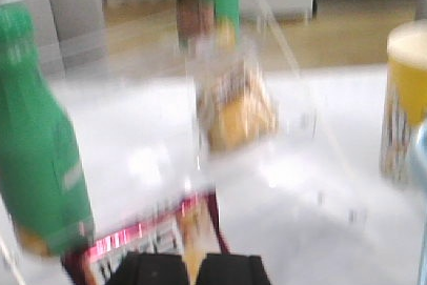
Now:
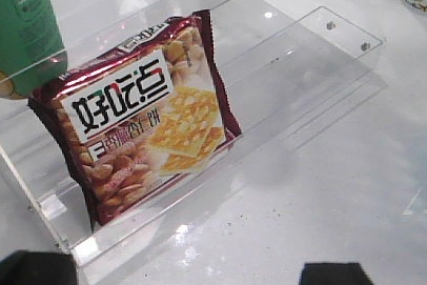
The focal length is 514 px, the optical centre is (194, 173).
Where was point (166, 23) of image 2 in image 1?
[179, 198]
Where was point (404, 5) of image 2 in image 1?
[385, 181]
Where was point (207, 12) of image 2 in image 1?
[213, 189]
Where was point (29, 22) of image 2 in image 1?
[68, 199]
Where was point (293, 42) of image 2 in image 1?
[289, 213]
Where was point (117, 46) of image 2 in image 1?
[138, 217]
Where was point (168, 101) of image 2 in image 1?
hidden
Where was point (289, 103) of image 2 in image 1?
[288, 265]
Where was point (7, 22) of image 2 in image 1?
[51, 198]
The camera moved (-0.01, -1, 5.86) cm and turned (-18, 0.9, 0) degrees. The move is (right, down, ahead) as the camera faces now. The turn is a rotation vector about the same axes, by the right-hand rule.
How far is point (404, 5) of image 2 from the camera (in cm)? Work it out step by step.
In image 1: (385, 181)
Lens distortion: small
With the camera's turn undone = (385, 181) rotated by (18, -0.9, 0) degrees = (384, 15)
Disparity in x = 384 - 404 = -20 px
Pixels from centre = 384 - 194 = 190 px
Depth = (focal length × move right - pixels from centre × move ahead) / disparity = (514 × (-0.01) - 190 × 5.86) / (-20) = (-5.14 - 1113.4) / (-20) = -1118.54 / (-20) = 55.9 cm
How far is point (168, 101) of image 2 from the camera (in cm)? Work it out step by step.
In image 1: hidden, so can't triangulate
Depth by eye ≈ 38.0 cm
